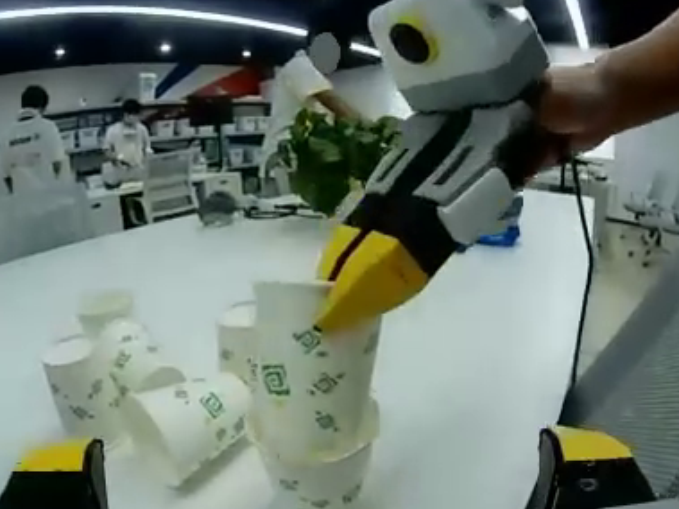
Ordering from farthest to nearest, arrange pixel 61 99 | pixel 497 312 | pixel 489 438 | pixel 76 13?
pixel 61 99 → pixel 76 13 → pixel 497 312 → pixel 489 438

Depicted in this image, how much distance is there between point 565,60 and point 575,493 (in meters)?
6.16

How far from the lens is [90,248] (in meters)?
0.88

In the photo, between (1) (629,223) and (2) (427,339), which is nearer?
(2) (427,339)

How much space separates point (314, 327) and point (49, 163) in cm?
249.6

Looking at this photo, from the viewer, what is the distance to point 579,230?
0.93 meters

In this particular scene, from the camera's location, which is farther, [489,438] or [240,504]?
[489,438]

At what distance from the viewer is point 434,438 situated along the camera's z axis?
0.27 meters

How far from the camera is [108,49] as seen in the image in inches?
161.80

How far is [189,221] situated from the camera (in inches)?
45.79

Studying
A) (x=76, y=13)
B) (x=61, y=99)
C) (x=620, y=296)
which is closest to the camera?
(x=620, y=296)

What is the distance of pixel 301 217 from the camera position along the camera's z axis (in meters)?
1.12

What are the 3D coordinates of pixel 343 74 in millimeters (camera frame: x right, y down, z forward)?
(99, -3248, 6300)

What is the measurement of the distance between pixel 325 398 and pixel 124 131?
176.64 inches

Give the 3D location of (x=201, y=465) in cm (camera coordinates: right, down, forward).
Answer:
(-9.3, 14.5, 21.9)

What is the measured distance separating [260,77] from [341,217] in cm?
635.6

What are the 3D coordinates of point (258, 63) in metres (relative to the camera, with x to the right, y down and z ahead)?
(-1.413, -3.464, 6.128)

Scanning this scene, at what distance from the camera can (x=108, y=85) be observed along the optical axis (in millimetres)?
4398

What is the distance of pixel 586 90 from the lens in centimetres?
17.5

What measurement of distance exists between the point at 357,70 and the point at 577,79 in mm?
6729

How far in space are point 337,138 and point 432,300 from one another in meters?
0.47

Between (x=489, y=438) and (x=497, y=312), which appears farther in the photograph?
(x=497, y=312)

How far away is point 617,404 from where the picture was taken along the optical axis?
0.24 meters
